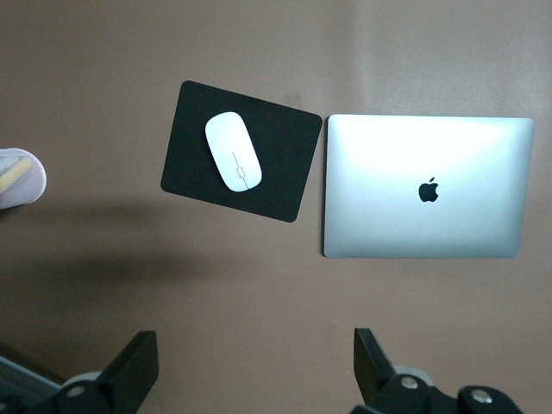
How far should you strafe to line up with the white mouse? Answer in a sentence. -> My estimate is 5.7 centimeters to the left.
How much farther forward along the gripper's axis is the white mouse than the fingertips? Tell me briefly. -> About 31.0 centimeters along the axis.
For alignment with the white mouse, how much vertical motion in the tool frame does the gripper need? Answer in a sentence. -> The white mouse is 12.5 centimeters up.
